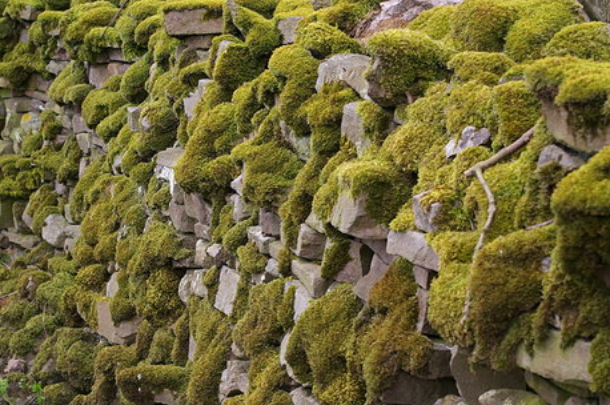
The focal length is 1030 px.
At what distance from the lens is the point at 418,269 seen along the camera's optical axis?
3.40m

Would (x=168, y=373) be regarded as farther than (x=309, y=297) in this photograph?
Yes

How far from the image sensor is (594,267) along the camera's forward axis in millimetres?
2535

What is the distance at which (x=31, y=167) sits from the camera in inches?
346

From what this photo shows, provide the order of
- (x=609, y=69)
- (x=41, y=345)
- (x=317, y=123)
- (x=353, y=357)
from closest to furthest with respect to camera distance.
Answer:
(x=609, y=69) < (x=353, y=357) < (x=317, y=123) < (x=41, y=345)

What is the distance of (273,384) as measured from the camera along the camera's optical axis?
173 inches

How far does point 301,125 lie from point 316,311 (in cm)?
96

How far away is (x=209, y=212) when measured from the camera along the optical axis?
18.4 ft

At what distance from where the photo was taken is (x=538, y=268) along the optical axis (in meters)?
2.78

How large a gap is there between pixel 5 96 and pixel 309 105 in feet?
18.6

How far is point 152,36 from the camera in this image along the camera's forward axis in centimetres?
682

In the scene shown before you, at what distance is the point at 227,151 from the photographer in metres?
5.45

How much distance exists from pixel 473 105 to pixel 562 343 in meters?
1.03

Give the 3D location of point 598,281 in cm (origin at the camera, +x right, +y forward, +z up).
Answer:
(73, 259, -20)

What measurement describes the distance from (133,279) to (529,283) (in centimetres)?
374

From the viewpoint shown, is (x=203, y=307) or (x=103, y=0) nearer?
(x=203, y=307)

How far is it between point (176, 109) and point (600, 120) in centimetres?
392

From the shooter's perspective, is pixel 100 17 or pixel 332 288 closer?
pixel 332 288

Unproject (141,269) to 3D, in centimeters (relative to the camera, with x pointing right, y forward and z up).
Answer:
(-95, 600, -39)

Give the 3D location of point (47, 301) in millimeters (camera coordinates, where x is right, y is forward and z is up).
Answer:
(-1860, 7419, -716)

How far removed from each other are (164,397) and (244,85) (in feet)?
5.62

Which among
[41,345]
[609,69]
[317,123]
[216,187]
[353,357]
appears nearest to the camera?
[609,69]

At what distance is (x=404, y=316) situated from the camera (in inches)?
135
